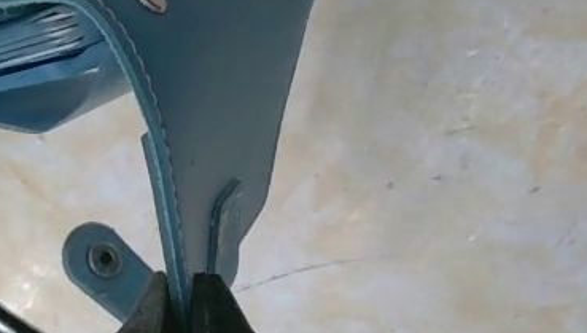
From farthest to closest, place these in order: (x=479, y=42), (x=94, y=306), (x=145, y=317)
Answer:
1. (x=94, y=306)
2. (x=479, y=42)
3. (x=145, y=317)

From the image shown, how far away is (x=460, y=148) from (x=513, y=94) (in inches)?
1.00

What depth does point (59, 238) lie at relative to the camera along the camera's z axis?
0.286 metres

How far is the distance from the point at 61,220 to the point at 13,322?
63 millimetres

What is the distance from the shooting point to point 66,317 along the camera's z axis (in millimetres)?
301

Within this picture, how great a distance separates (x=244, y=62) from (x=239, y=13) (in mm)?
11

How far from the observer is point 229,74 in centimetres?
14.4

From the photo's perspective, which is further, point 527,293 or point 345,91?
point 527,293

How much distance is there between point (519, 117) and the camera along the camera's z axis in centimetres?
24.9

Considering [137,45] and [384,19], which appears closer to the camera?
[137,45]

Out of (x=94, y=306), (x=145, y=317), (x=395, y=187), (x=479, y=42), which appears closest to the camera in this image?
(x=145, y=317)

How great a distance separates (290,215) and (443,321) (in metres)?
0.075

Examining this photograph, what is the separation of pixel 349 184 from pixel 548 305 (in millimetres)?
90

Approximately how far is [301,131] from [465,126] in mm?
58

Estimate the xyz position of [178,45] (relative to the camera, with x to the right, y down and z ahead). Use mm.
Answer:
(-21, -22, 125)

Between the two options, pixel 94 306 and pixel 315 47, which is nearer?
pixel 315 47

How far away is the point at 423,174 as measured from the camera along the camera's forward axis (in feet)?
0.852

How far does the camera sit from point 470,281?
273 millimetres

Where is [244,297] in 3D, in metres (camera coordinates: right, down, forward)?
(-0.021, 0.055, 0.286)

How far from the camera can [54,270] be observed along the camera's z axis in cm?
29.3

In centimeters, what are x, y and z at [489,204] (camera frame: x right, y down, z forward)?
(7.1, 1.4, 26.2)

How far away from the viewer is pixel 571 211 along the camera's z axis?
259mm

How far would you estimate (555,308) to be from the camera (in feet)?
0.899
